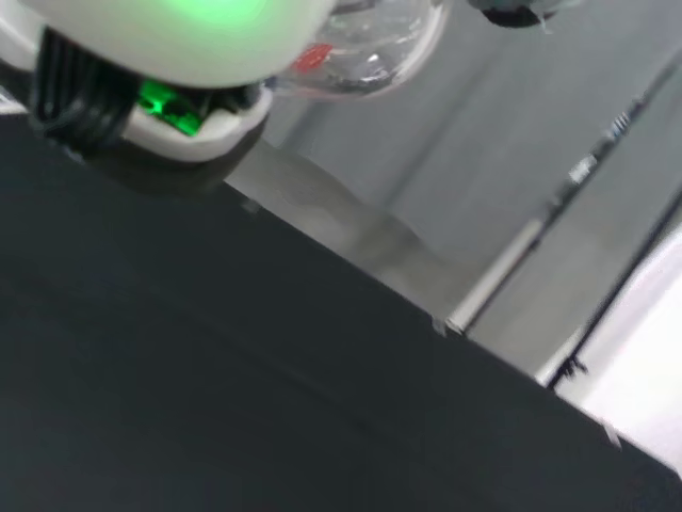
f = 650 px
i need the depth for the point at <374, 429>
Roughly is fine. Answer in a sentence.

The range from the camera to the point at <374, 429> is 56 centimetres.

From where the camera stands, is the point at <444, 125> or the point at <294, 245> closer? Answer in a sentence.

Between the point at <444, 125> and the point at <294, 245>, the one that comes first in depth is the point at <294, 245>.

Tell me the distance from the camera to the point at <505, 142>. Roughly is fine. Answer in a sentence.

The distance between the lens and the point at <505, 142> is 113 centimetres.

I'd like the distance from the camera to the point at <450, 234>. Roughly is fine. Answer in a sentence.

The camera is separated from the point at <450, 234> by 114 centimetres.

